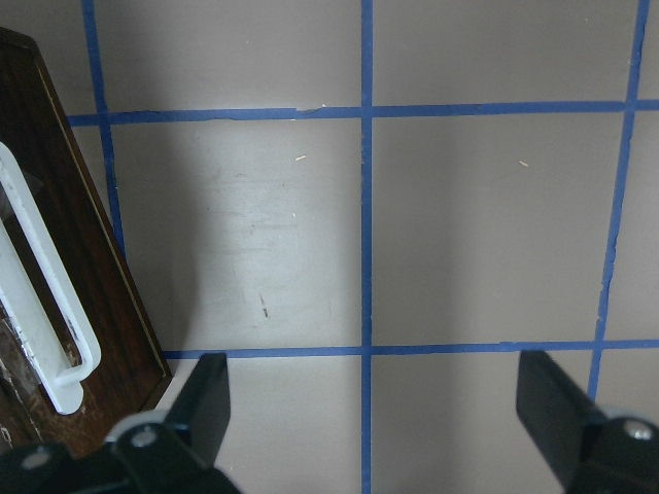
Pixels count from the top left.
(1) Robot, is the handle seen at <42, 347> under 40 centimetres from your finger tips?
Solution: Yes.
